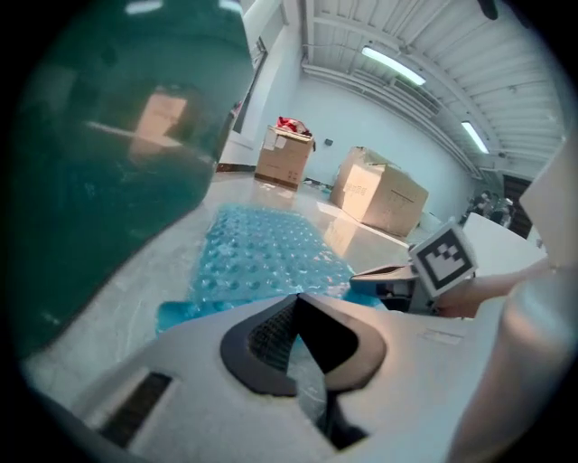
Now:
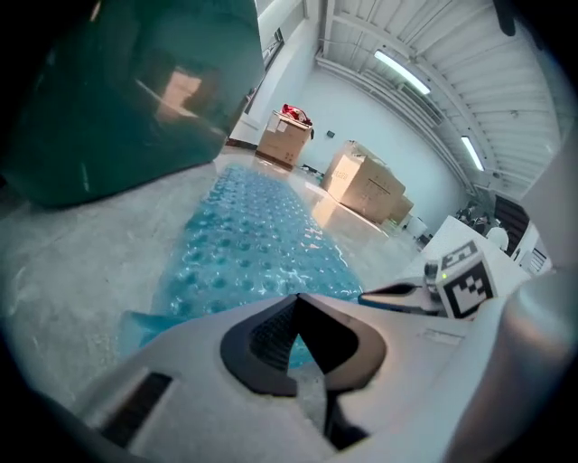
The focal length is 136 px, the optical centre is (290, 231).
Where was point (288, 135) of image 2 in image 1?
[288, 151]
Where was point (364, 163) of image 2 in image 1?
[384, 173]
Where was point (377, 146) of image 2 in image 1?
[378, 147]
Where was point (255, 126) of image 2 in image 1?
[248, 145]
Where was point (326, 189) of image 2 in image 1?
[340, 206]
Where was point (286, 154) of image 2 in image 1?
[289, 172]
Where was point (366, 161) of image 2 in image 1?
[386, 170]
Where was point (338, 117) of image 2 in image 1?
[334, 122]
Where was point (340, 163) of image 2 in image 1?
[352, 174]
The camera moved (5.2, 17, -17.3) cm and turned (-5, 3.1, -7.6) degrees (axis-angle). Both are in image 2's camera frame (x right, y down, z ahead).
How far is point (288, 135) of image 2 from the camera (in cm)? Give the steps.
Same point in image 1: (288, 151)
Lens distortion: too large to triangulate
Estimated depth ~ 126.7 cm
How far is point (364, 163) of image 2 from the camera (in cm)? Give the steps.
Same point in image 1: (384, 173)
Lens distortion: too large to triangulate
Estimated depth ~ 93.8 cm
